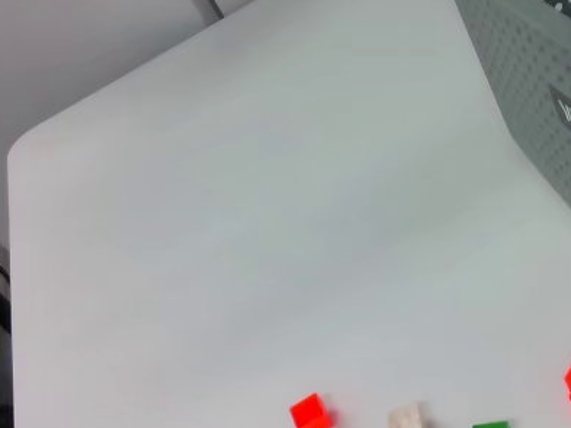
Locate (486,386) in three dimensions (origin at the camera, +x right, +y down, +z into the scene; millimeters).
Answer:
(92, 80, 402)

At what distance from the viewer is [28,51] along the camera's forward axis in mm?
815

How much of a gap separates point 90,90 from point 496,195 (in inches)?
19.06

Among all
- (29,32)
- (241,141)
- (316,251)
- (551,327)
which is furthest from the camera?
(29,32)

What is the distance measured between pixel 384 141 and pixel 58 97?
40.3cm

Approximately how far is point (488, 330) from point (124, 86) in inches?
18.60

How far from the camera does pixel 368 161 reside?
1.827 feet

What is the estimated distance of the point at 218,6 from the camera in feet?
2.683

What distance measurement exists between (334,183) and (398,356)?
0.152 m

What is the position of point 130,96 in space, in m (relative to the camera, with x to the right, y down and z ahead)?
(-0.133, -0.102, 0.773)

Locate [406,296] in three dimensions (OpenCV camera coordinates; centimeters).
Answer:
(6.4, 4.4, 46.3)

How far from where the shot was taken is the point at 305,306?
19.42 inches

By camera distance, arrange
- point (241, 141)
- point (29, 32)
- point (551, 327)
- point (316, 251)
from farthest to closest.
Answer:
point (29, 32) > point (241, 141) > point (316, 251) > point (551, 327)

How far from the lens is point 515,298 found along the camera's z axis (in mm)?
428

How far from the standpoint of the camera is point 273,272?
0.526 meters

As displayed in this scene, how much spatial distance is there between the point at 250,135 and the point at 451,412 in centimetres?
30.1

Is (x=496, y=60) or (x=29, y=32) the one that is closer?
(x=496, y=60)

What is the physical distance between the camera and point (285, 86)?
0.667m

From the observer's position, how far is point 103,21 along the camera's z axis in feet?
2.650

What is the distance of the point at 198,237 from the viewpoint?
23.07 inches

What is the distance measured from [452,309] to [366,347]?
0.048 m

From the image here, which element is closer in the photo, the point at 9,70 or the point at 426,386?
the point at 426,386

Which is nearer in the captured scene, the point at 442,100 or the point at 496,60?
the point at 496,60
